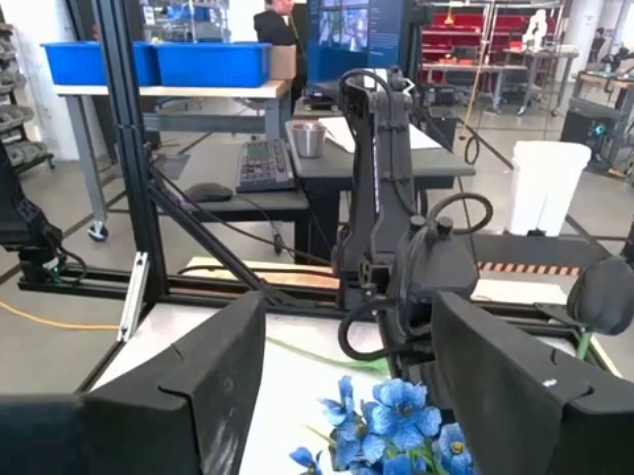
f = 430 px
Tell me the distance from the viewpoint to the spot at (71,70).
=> The depth is 91.4 inches.
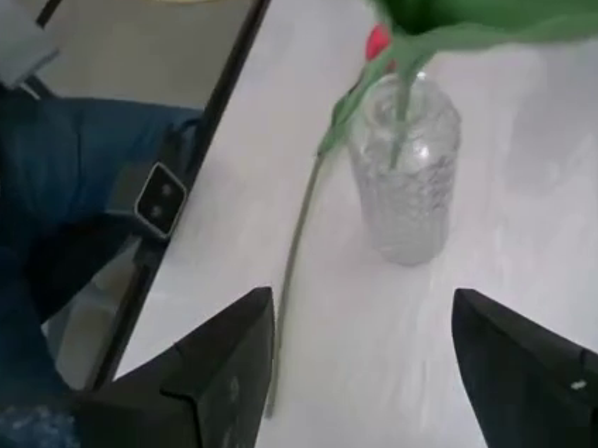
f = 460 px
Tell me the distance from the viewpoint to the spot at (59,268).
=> The depth is 30.6 inches.
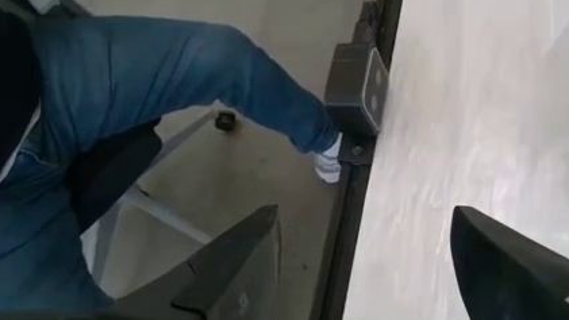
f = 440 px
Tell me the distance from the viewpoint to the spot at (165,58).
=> The depth is 31.5 inches.
